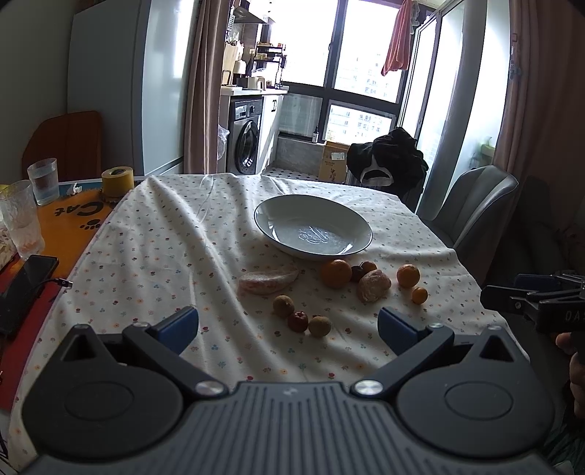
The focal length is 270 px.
Prompt: Measure the straight-line distance from the spot at pixel (x=300, y=173) to the spot at pixel (x=276, y=77). Answer in feet.
Response: 3.6 ft

Prompt: Calculate the distance from the spot at pixel (x=407, y=37) to the spot at pixel (x=343, y=188). Answer in feet.
Response: 6.1 ft

Prompt: Estimate the distance from the camera to the spot at pixel (x=407, y=37). Answer in feet.
Response: 5.0 ft

Prompt: How much distance separates the camera from the spot at pixel (x=300, y=173) (feet)?
Response: 9.6 ft

Prompt: Distance between the spot at pixel (x=319, y=145) and the spot at pixel (x=463, y=201) please
Answer in feet.
Response: 6.2 ft

Prompt: Distance of the spot at pixel (x=319, y=145) from the lens (feet)?
Response: 9.1 ft

